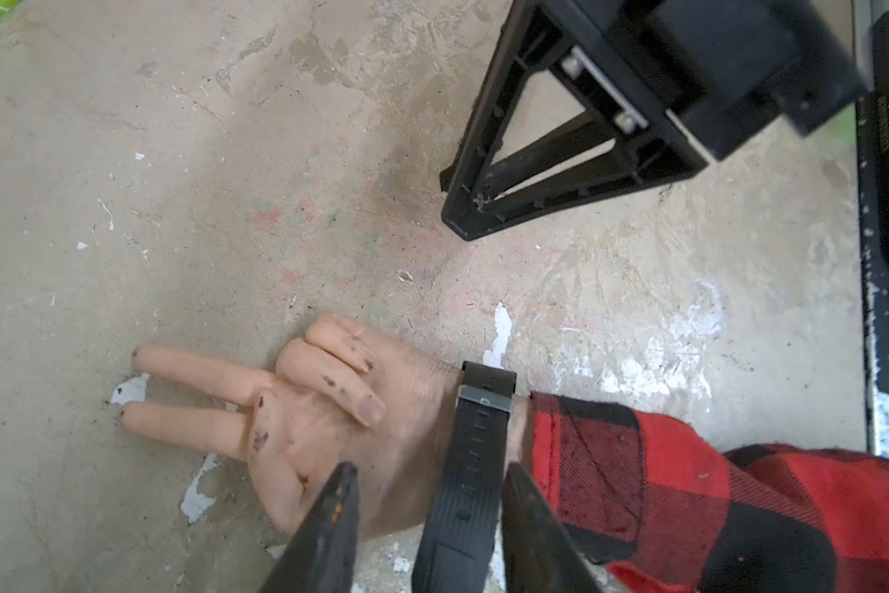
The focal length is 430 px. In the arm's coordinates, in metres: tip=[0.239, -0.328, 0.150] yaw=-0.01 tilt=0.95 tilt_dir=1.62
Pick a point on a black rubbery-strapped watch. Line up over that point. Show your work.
Black rubbery-strapped watch: pixel (460, 524)
Going straight down, the gripper lands at: (447, 487)
Offset right in the picture ≈ 0.004 m
Offset up in the picture ≈ -0.010 m
Picture right, in the arm's axes = (cos(yaw), sin(yaw)) = (cos(-0.01), sin(-0.01)) = (1.000, -0.010)
Picture up, in the arm's axes = (-sin(yaw), cos(yaw)) = (0.010, 1.000)
Move = offset right · picture right + offset up · picture up = 0.004 · (1.000, -0.010) + (-0.010) · (0.010, 1.000) = (0.004, -0.010) m
Goal = tip + move = (0.239, -0.328) + (0.004, -0.010) = (0.243, -0.338) m
Length of the move = √(0.004² + (-0.010)²) = 0.011 m
Lined up already (within 0.02 m)? 0.011 < 0.02, so yes
